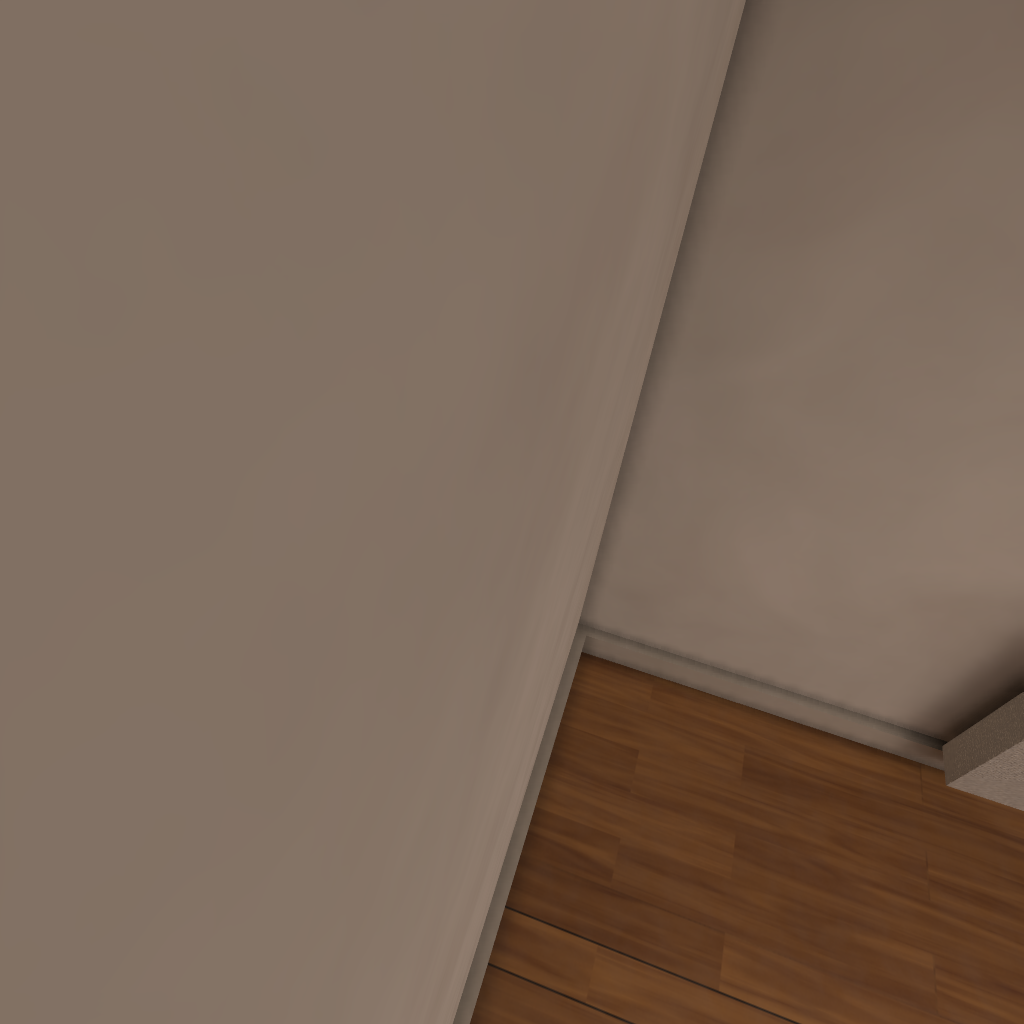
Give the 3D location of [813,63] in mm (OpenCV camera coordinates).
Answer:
(356, -529, 783)

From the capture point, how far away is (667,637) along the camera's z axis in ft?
5.680

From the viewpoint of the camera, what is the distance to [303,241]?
6.0 centimetres

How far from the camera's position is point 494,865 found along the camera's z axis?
97.2 centimetres

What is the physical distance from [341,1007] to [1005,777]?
1769 mm

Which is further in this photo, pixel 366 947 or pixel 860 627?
pixel 860 627

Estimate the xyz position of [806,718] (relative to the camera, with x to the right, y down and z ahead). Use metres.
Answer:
(0.772, 0.541, 1.740)

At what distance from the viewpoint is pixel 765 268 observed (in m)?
0.971

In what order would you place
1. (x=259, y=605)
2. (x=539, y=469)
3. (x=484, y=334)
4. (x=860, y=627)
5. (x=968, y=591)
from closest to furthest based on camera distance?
(x=259, y=605), (x=484, y=334), (x=539, y=469), (x=968, y=591), (x=860, y=627)

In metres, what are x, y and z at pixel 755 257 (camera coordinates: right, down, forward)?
(0.354, -0.370, 0.964)

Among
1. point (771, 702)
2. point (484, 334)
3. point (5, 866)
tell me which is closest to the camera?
point (5, 866)

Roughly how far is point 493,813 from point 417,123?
597mm

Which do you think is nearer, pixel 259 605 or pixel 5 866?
pixel 5 866

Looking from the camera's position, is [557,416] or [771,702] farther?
[771,702]

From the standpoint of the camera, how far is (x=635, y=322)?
527 millimetres

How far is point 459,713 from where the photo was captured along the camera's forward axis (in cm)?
23.1

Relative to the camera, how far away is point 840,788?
166.2 centimetres

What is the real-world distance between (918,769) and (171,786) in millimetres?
2063

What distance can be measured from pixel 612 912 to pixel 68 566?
167.9 cm

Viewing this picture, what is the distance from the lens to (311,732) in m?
0.098

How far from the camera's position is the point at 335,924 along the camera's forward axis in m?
0.146

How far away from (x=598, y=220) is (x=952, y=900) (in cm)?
189.8

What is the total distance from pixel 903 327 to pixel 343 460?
1098 mm
